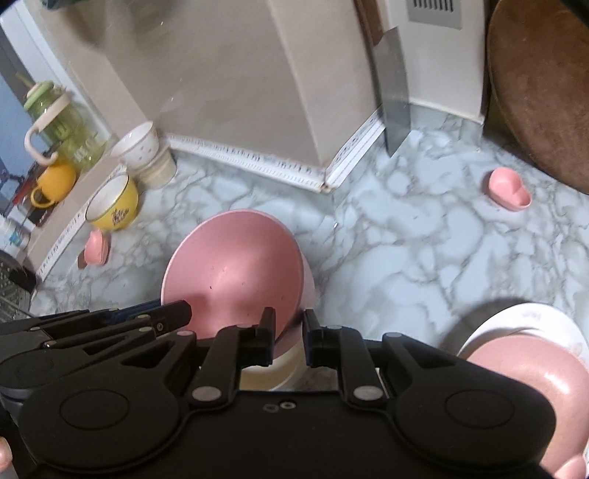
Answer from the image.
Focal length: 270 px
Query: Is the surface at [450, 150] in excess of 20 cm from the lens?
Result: yes
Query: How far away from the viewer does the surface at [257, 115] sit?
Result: 29.3 cm
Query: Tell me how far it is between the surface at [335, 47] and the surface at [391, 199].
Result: 20.9 cm
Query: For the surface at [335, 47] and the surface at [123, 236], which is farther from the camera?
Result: the surface at [123, 236]
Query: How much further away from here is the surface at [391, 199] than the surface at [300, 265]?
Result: 20.2 cm
